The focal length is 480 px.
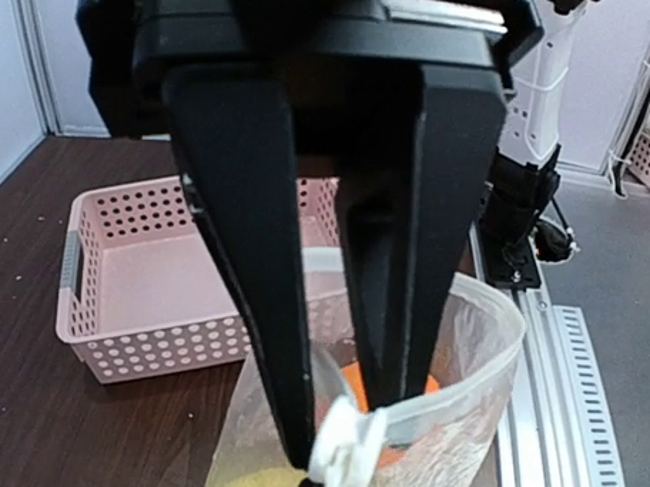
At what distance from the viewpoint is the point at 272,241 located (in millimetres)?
83

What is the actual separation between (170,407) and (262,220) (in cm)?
37.5

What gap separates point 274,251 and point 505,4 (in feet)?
0.26

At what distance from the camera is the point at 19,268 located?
1.667ft

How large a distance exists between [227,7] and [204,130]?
2.4cm

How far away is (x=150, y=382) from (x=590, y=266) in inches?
21.50

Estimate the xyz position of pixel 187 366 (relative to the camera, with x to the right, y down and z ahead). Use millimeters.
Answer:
(-127, 114, 420)

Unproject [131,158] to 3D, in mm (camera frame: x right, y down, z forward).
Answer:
(-300, -133, 697)

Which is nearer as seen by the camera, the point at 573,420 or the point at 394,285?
the point at 394,285

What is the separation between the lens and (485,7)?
9.7 centimetres

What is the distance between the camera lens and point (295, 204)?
8.3 centimetres

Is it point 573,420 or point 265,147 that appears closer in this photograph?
point 265,147

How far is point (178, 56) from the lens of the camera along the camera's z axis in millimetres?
76

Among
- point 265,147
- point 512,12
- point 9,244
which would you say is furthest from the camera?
point 9,244

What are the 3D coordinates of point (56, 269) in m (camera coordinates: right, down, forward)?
(-0.322, 0.031, 0.513)

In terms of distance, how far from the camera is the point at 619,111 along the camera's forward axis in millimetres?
666

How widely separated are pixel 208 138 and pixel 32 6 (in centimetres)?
82.4

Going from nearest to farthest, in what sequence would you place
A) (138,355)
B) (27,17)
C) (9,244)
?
(138,355), (9,244), (27,17)

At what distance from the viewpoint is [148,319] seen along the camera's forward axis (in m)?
0.47

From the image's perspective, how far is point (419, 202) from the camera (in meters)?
0.09

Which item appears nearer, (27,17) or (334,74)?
(334,74)

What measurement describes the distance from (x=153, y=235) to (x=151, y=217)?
27 millimetres

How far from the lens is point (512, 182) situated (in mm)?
507
